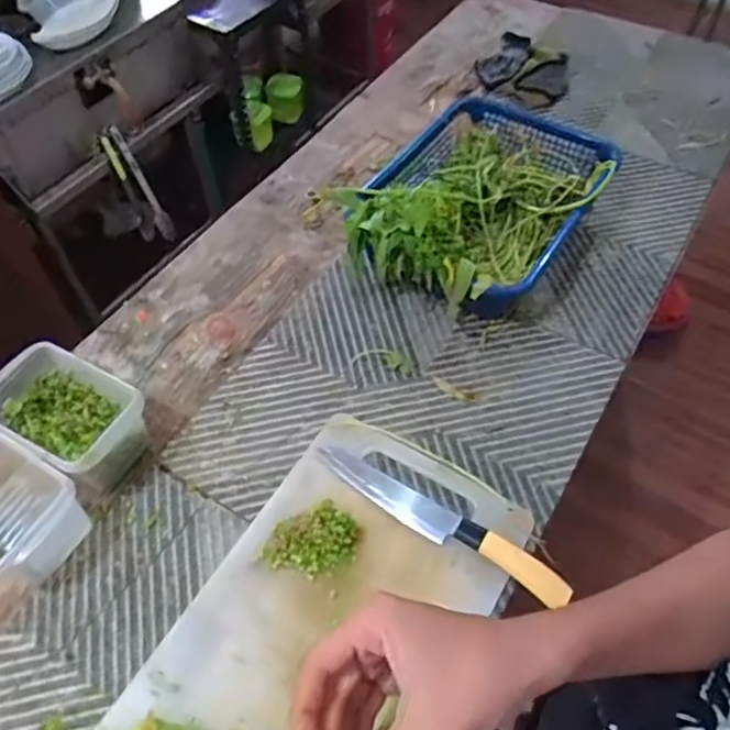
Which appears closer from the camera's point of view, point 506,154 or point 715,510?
point 506,154

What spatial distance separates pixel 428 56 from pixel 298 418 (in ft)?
2.546

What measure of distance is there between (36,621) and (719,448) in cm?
182.7

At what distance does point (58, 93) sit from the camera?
50.13 inches

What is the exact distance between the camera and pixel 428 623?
345 millimetres

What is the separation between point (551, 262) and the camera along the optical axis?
855 millimetres

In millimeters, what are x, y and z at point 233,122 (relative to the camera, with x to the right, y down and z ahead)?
(-337, -623, 1653)

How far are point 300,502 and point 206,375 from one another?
214mm

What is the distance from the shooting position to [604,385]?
0.767 m

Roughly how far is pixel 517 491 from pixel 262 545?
27.2cm

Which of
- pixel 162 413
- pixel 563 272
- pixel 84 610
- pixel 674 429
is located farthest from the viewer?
pixel 674 429

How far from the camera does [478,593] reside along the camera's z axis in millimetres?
624

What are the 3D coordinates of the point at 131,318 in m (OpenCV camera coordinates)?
(-0.299, -0.060, 0.825)

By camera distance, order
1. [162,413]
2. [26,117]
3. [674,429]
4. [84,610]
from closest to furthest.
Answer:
[84,610] < [162,413] < [26,117] < [674,429]

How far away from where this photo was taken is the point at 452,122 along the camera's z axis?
936 mm

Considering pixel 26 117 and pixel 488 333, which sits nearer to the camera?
pixel 488 333

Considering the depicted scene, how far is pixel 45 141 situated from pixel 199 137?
1.464 feet

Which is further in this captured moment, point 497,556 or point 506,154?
point 506,154

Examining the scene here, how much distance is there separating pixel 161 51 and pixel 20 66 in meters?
0.316

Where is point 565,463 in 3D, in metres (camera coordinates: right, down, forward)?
(0.221, 0.108, 0.708)

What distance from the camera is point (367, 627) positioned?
336 mm

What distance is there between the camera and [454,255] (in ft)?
2.499

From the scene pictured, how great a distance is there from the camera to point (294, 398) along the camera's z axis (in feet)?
2.486
